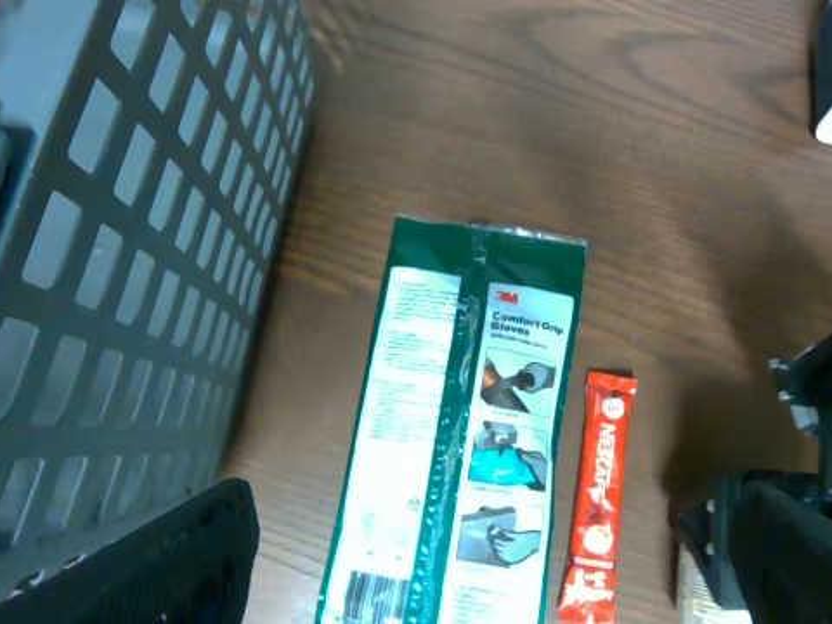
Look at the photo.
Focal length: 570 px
[request] In image coordinates where x increases rightward, what sign, negative or positive, does the horizontal displacement from the long green glove package to the orange packet @ (617, 390) have?
[reply] Positive
[request] Which direction, right or left from the camera's perspective, does the long green glove package travel if someone pushes it directly toward the orange packet @ (617, 390)?
[reply] Right
